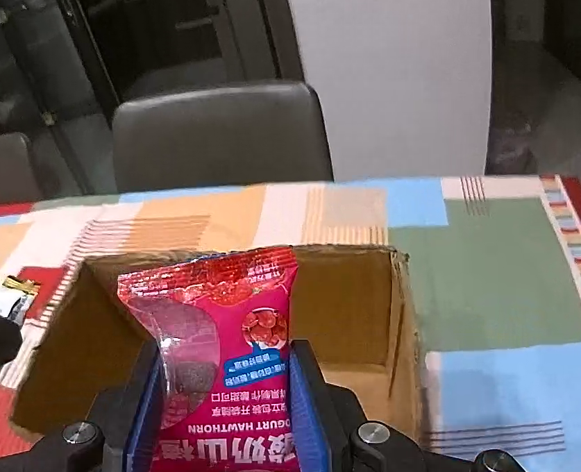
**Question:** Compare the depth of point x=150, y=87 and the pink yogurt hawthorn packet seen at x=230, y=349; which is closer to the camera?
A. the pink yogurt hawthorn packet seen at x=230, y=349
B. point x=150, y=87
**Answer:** A. the pink yogurt hawthorn packet seen at x=230, y=349

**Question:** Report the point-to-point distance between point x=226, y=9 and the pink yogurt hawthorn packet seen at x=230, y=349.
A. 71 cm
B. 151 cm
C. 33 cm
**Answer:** B. 151 cm

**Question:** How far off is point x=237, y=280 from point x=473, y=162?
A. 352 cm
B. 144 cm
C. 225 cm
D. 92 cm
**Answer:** B. 144 cm

